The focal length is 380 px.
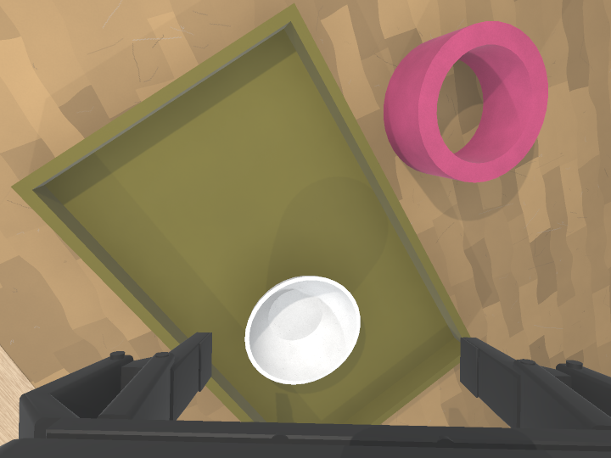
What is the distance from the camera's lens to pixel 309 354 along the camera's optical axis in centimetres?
30.4

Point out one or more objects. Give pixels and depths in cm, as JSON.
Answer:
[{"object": "bowl", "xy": [302, 330], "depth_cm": 30.7}, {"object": "tray", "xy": [255, 223], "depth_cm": 27.8}]

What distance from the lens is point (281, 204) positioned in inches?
11.00

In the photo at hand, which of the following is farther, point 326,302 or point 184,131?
point 326,302

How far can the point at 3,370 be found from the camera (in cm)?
103.2

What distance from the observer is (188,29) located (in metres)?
0.237

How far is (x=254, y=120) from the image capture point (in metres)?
0.259

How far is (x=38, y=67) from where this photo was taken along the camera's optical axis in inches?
8.69

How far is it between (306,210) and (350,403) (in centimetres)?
18.8

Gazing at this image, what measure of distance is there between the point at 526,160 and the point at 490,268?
10.2 centimetres

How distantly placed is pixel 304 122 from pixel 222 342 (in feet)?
0.585

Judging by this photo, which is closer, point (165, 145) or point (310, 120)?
point (165, 145)

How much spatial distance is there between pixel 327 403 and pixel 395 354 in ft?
0.248

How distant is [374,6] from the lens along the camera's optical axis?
0.866 ft

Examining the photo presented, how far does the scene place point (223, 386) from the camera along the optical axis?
289mm

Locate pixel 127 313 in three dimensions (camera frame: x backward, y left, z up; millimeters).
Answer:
(-272, 128, -61)

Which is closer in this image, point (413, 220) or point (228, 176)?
point (228, 176)

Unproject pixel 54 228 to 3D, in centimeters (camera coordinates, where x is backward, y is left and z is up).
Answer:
(-22.5, 14.9, 0.0)
